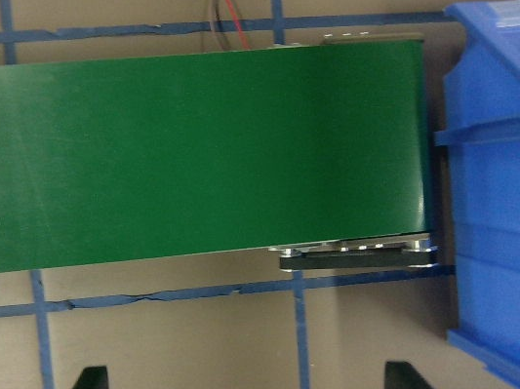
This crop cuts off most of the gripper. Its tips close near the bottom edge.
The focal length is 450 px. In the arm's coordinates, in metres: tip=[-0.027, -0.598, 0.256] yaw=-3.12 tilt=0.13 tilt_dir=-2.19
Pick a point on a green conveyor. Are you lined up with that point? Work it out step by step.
Green conveyor: pixel (76, 163)
Spot straight below the gripper: (202, 269)
Offset right in the picture: about -0.095 m
Offset up in the picture: about 0.093 m
Picture right, in the arm's axes = (cos(yaw), sin(yaw)) = (cos(-3.12), sin(-3.12)) = (-1.000, -0.022)
Picture up, in the arm's axes = (-sin(yaw), cos(yaw)) = (0.022, -1.000)
Move = offset right * picture right + offset up * picture up = -0.095 * (-1.000, -0.022) + 0.093 * (0.022, -1.000) = (0.097, -0.091) m
Goal = tip + move = (-0.027, -0.598) + (0.097, -0.091) = (0.070, -0.689) m
Distance to move = sqrt(0.097^2 + (-0.091)^2) = 0.133 m
Lined up (within 0.02 m)? 0.133 >= 0.02, so no
